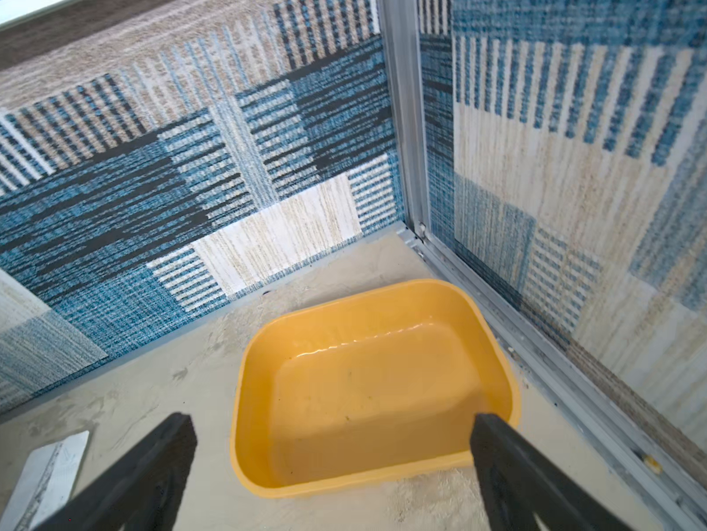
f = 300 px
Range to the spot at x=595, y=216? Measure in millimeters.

258 millimeters

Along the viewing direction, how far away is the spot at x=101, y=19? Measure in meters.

0.275 meters

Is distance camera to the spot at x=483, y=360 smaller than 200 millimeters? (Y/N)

N

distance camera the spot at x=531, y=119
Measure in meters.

0.278 meters

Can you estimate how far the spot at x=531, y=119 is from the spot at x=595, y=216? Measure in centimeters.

9.5 centimeters

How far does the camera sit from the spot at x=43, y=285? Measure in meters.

0.380 meters

